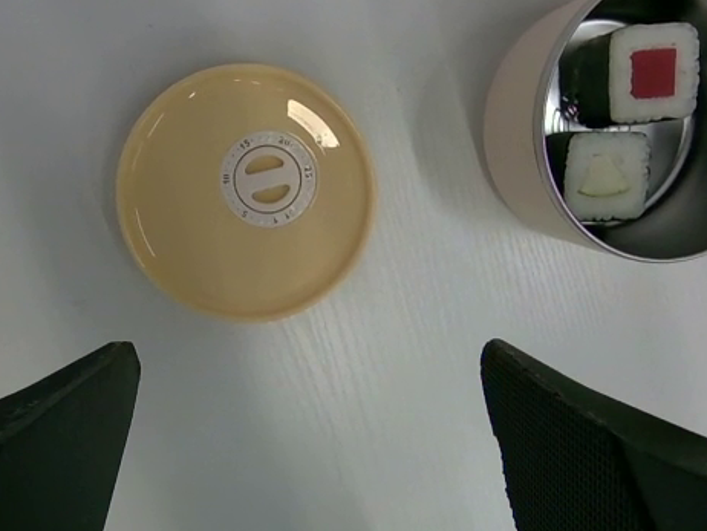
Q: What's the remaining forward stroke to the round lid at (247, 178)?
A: 124mm
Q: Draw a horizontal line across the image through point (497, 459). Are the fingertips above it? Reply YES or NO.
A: YES
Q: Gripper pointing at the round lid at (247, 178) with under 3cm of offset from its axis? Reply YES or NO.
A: NO
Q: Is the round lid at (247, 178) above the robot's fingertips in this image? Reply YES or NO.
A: YES
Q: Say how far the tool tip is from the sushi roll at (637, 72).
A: 213mm
